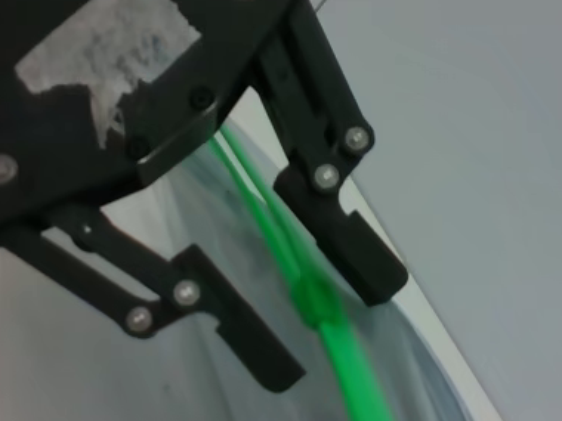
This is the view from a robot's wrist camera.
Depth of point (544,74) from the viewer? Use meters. Roughly 0.490 m
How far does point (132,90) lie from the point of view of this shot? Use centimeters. Roughly 17.7 cm
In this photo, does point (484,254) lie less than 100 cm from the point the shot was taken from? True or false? True
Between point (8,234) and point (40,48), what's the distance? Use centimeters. Roughly 3.7 cm
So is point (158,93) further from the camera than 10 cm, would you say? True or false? True
